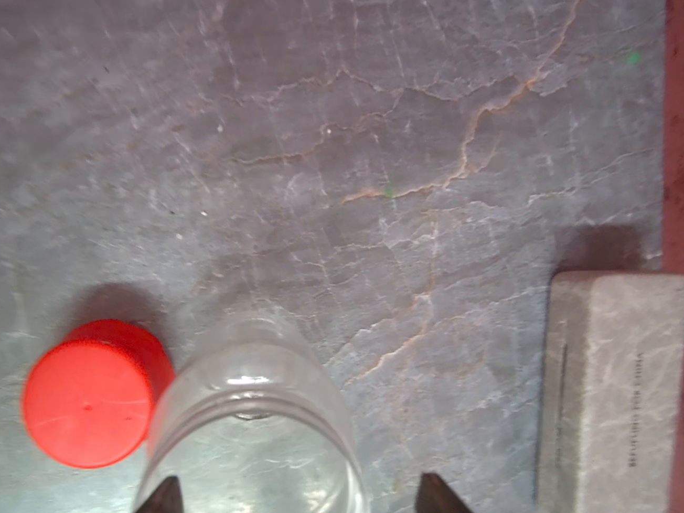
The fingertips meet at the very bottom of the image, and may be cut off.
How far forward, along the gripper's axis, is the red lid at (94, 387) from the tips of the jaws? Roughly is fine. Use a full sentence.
Along the gripper's pointing direction, the red lid at (94, 387) lies ahead of the fingertips by 8 centimeters.

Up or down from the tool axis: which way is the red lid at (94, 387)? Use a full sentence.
In the gripper frame, the vertical direction toward the red lid at (94, 387) is down.

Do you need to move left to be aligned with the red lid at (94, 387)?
Yes

